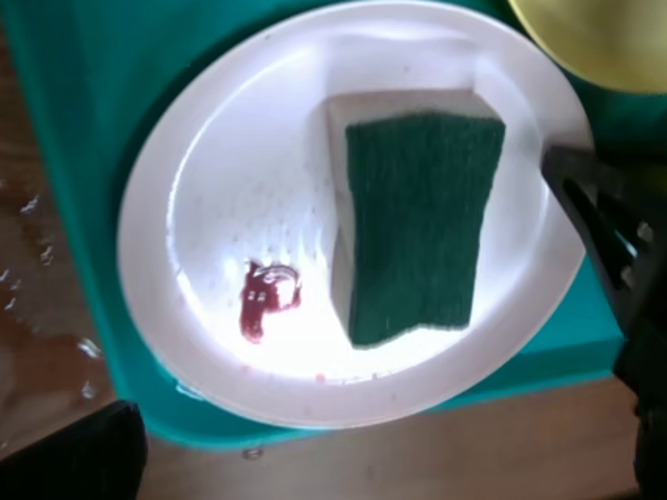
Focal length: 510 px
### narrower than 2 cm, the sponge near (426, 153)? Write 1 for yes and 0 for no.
0

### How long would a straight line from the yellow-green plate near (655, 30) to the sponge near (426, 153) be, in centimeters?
about 11.4 cm

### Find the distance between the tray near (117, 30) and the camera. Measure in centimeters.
about 15.2 cm

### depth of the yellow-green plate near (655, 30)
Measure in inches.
about 7.9 in

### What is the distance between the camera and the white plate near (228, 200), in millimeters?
about 188 mm

